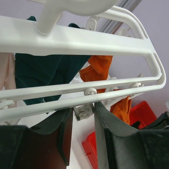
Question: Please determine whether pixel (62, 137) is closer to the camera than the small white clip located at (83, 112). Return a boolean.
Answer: True

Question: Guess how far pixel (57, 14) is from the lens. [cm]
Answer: Relative to the camera, pixel (57, 14) sits at a depth of 9.6 cm.

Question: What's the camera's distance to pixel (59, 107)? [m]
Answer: Along the camera's viewing axis, pixel (59, 107) is 0.106 m out.

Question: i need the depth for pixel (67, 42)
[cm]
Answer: Measured from the camera, pixel (67, 42) is 12.1 cm away.

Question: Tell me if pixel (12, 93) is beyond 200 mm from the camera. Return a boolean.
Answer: False

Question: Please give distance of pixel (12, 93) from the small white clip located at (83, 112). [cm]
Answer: The distance of pixel (12, 93) from the small white clip located at (83, 112) is about 7.2 cm.

